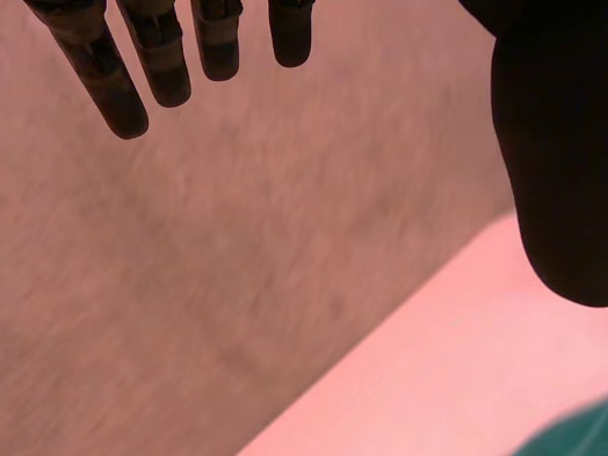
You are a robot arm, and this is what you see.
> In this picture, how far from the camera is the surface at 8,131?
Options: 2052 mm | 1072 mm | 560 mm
560 mm
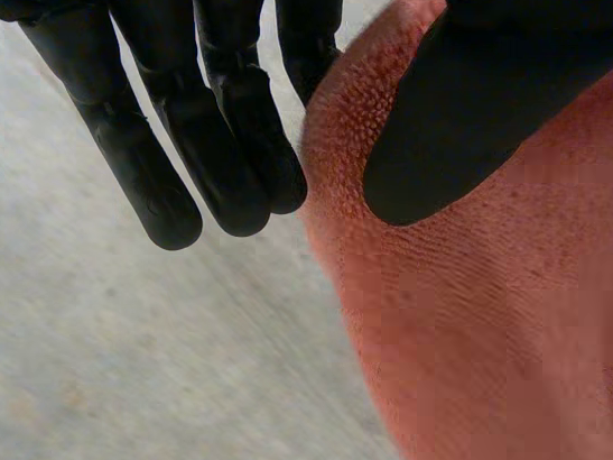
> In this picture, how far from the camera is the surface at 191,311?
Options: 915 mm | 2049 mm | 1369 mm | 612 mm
612 mm
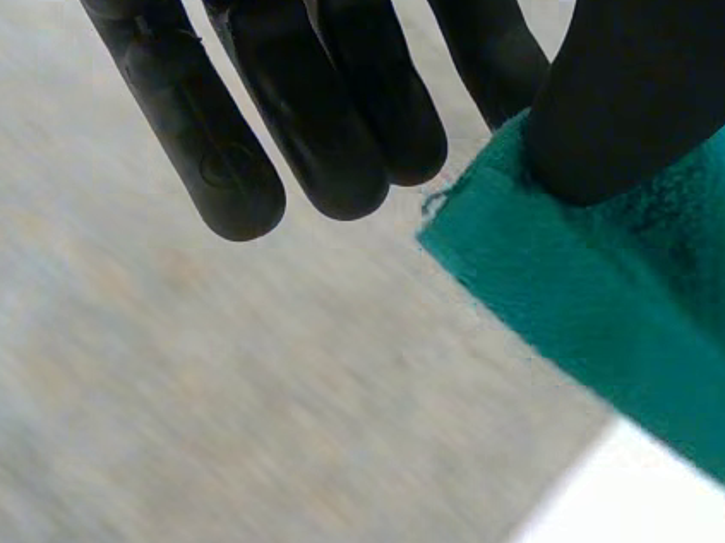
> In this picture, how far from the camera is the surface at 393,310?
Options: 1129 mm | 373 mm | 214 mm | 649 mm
649 mm
